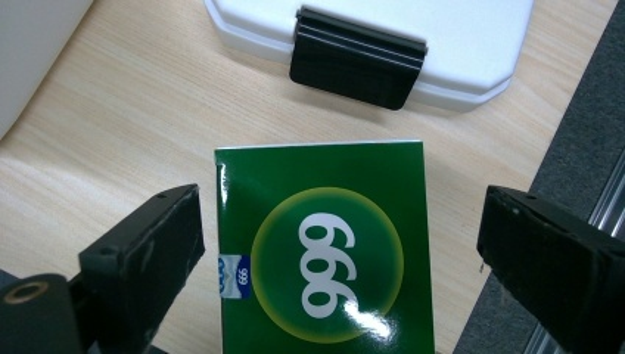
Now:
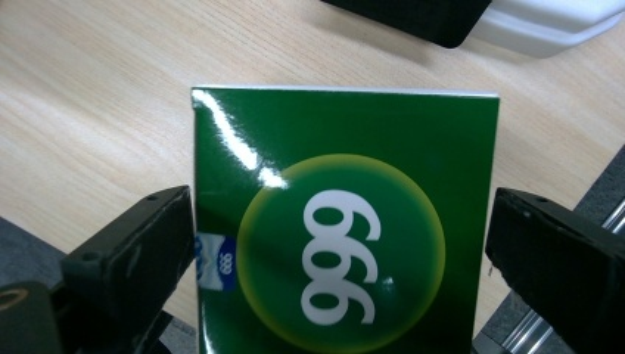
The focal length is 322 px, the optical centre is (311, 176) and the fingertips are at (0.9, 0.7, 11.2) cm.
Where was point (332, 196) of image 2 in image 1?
[318, 217]
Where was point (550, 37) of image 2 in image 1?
[464, 98]
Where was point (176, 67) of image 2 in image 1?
[183, 138]
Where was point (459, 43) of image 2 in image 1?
[401, 106]
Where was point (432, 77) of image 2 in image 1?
[386, 132]
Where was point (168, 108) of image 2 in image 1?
[176, 171]
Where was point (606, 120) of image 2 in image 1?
[520, 154]
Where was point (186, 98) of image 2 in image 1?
[191, 161]
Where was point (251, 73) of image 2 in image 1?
[244, 138]
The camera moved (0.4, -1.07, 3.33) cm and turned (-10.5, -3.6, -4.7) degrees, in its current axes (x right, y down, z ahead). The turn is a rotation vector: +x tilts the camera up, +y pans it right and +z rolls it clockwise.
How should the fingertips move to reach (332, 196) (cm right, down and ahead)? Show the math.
In image 1: (318, 217)
Lens distortion: small
With the camera's turn undone = (318, 217) rotated by (10.5, 3.6, 4.7) degrees = (337, 159)
Parallax in y = 159 − 196 = -37 px
Pixels from centre = 159 − 176 = -17 px
Depth = (focal length × move down − pixels from centre × move ahead) ÷ parallax = (322 × (-1.07) − (-17) × 3.33) ÷ (-37) = (-344.54 − (-56.61)) ÷ (-37) = -287.93 ÷ (-37) = 7.8 cm
Right of the camera = (x − centre x) × depth ÷ focal length = (332 − 311) × 7.8 ÷ 322 = 0.5 cm
Down from the camera = (y − centre y) × depth ÷ focal length = (196 − 176) × 7.8 ÷ 322 = 0.5 cm
Offset = (right, down, depth) − fingertips = (0.5, 0.5, 7.8) − (0.9, 0.7, 11.2) = (-0.4, -0.2, -3.4) cm
Between the fingers? maybe
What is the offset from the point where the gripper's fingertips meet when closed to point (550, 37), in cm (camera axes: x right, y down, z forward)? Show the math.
In image 1: (464, 98)
Lens distortion: small
With the camera's turn undone = (464, 98) rotated by (10.5, 3.6, 4.7) degrees = (509, 43)
Parallax in x = 509 − 550 = -41 px
Pixels from centre = 509 − 311 = 198 px
Depth = (focal length × move right − pixels from centre × move ahead) ÷ parallax = (322 × 0.4 − 198 × 3.33) ÷ (-41) = (128.8 − 659.34) ÷ (-41) = -530.54 ÷ (-41) = 12.9 cm
Right of the camera = (x − centre x) × depth ÷ focal length = (550 − 311) × 12.9 ÷ 322 = 9.6 cm
Down from the camera = (y − centre y) × depth ÷ focal length = (37 − 176) × 12.9 ÷ 322 = -5.6 cm
Offset = (right, down, depth) − fingertips = (9.6, -5.6, 12.9) − (0.9, 0.7, 11.2) = (8.7, -6.3, 1.7) cm
Between the fingers? no
